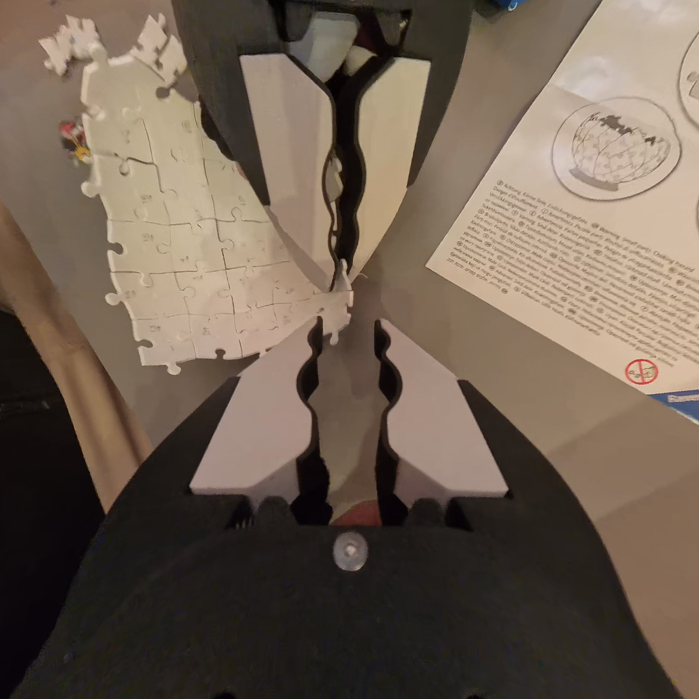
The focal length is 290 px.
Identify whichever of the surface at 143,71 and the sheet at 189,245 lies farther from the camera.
I think the sheet at 189,245.

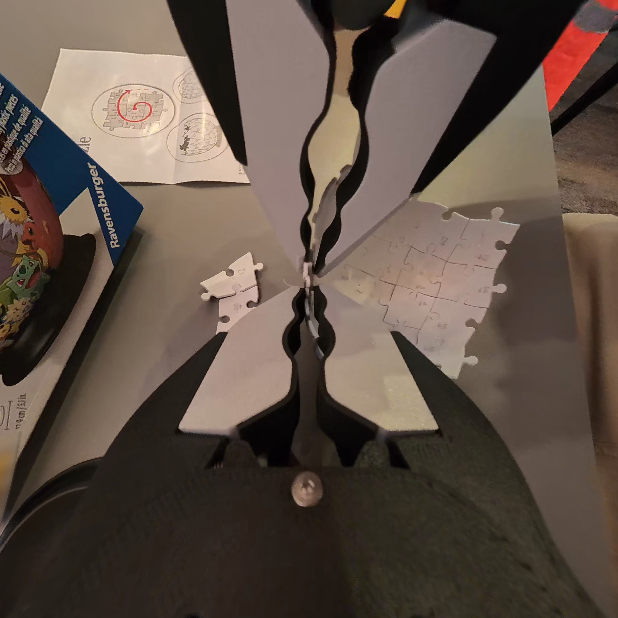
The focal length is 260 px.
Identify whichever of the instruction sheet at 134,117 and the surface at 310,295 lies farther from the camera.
I think the instruction sheet at 134,117.

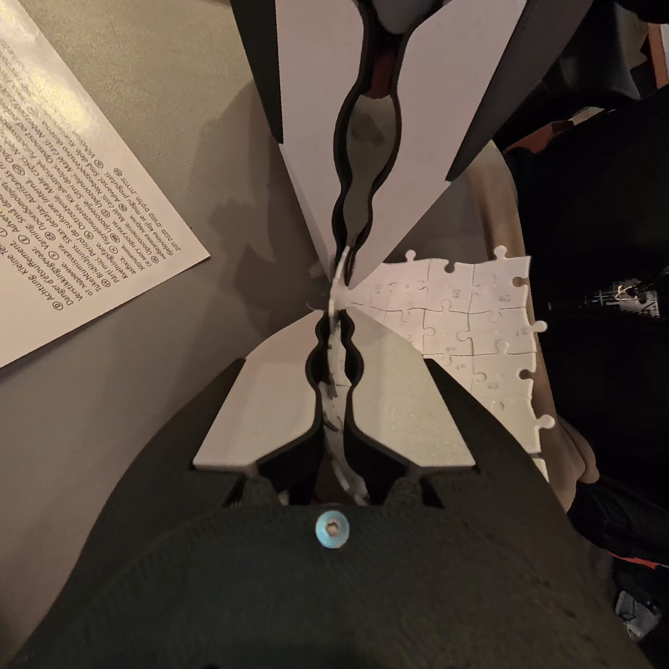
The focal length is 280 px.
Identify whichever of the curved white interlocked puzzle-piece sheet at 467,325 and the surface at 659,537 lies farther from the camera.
I think the surface at 659,537.

